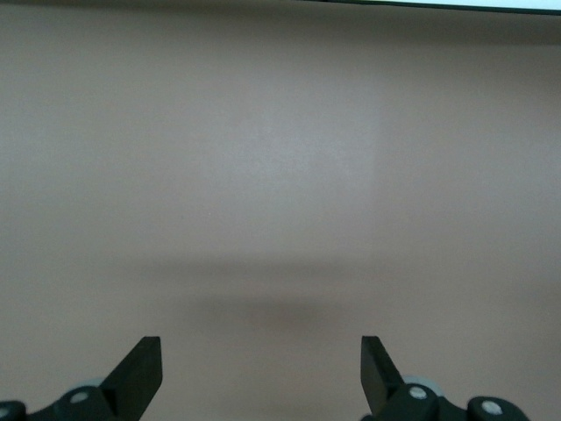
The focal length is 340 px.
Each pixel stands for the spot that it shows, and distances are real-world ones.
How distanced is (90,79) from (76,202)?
20.7 centimetres

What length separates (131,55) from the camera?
56.3 centimetres

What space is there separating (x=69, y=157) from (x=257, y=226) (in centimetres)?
33.5

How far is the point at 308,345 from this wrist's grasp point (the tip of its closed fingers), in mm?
451

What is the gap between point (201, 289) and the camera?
57.5cm

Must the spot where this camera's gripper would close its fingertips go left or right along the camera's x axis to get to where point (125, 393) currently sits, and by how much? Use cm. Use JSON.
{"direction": "left", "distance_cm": 4.5}

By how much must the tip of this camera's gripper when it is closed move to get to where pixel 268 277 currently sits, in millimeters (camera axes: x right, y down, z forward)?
(-14, 45, 413)

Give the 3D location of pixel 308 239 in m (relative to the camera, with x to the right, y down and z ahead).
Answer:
(0.042, 0.042, 0.577)

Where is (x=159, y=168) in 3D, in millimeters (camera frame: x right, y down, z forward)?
(-208, -76, 569)

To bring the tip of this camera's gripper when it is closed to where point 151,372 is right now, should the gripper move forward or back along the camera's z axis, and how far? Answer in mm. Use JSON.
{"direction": "back", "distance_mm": 24}

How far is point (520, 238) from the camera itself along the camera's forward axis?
585mm

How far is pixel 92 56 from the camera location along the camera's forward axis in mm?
562

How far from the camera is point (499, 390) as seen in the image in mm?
590

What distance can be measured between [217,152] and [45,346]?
1.449 feet

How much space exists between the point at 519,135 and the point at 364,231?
12.43 inches

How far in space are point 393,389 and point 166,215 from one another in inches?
20.40

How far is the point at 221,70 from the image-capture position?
56.7 centimetres

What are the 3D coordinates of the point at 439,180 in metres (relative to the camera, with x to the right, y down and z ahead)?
(0.268, -0.058, 0.580)

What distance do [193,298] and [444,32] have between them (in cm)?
62.3

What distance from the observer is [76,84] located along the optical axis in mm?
562

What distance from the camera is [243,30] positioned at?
56.6 centimetres

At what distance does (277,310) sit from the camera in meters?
0.579
